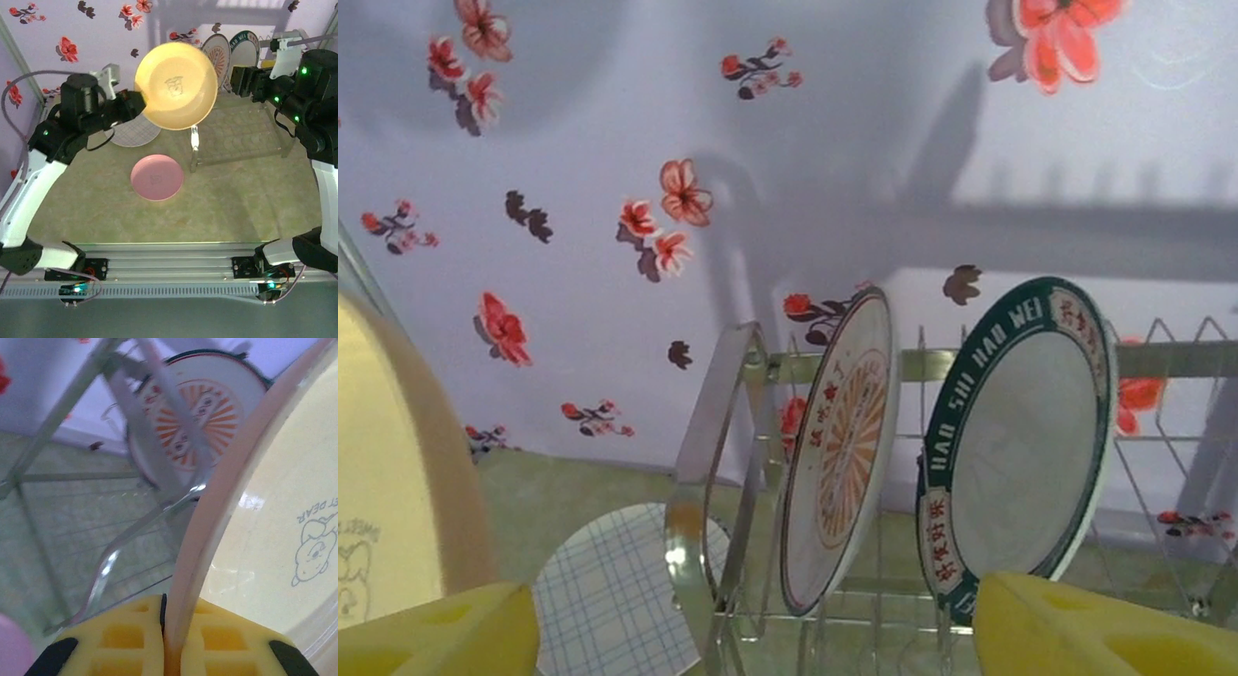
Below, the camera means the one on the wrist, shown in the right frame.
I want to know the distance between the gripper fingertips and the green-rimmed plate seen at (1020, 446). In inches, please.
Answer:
The straight-line distance between the gripper tips and the green-rimmed plate seen at (1020, 446) is 10.5 in.
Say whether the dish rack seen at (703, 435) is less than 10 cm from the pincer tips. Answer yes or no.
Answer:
no
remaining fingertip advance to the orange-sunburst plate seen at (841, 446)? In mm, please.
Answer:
Along the gripper's pointing direction, the orange-sunburst plate seen at (841, 446) lies ahead of the fingertips by 235 mm.
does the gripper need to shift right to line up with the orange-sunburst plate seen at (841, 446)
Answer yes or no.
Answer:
yes
